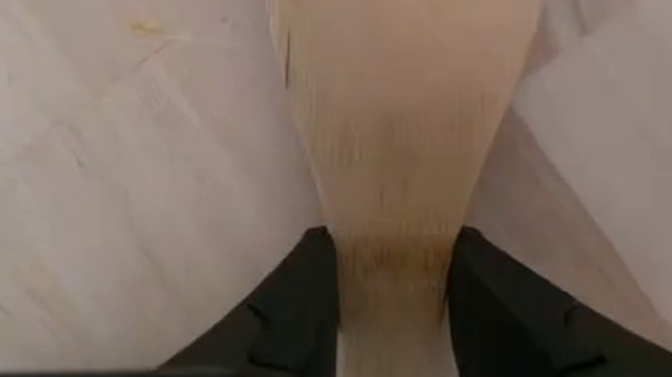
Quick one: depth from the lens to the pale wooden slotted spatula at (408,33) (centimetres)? Depth: 8.6 centimetres.
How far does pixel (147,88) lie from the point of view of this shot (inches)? Around 3.5 inches.
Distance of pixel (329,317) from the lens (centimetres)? I'd say 8.0 centimetres.
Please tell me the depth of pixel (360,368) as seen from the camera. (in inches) 3.5 inches.
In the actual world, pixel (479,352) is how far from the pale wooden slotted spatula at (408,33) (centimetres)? About 4.8 centimetres, straight-line.
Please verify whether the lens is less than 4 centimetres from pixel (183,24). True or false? False.
